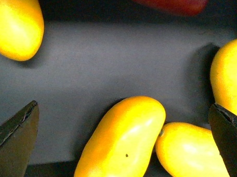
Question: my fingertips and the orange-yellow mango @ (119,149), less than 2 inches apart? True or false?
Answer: false

